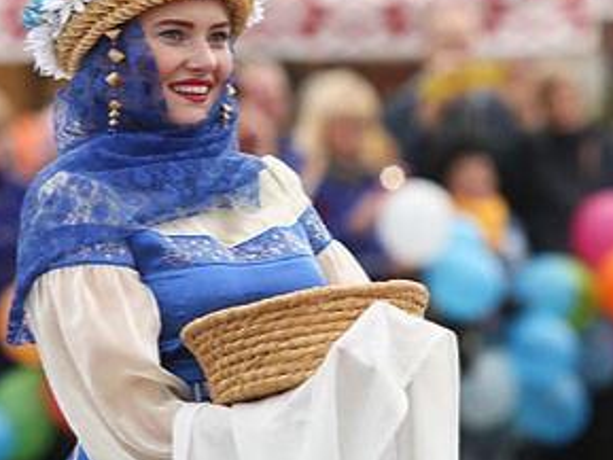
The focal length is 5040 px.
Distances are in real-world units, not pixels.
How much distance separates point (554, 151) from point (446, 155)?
56.3 inches

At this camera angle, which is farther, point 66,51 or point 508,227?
point 508,227

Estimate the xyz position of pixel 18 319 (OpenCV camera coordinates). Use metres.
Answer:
(-0.59, 0.18, 10.31)

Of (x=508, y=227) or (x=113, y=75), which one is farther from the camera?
(x=508, y=227)

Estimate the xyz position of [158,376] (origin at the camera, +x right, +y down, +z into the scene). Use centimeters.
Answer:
(-28, 28, 949)

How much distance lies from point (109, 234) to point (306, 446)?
905mm

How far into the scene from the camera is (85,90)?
10115mm

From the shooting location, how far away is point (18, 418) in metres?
18.4

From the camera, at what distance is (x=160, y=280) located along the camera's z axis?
976cm

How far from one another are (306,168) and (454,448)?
31.9ft

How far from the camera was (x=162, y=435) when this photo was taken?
9.43 metres

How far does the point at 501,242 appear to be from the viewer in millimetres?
20213

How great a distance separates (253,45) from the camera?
837 inches

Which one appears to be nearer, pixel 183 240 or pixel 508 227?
pixel 183 240

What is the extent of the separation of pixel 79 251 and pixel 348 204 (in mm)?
9355

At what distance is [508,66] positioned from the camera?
24.3 meters

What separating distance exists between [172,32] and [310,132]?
31.8ft

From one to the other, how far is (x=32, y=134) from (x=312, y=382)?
1153 centimetres

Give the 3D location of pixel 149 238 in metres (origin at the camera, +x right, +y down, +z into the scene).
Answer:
(-0.30, 0.02, 9.79)

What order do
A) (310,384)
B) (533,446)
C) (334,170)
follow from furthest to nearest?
(533,446) > (334,170) > (310,384)

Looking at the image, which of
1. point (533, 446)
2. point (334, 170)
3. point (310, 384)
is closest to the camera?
point (310, 384)

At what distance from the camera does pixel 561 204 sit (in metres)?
21.3

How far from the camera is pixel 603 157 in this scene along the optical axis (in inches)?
858
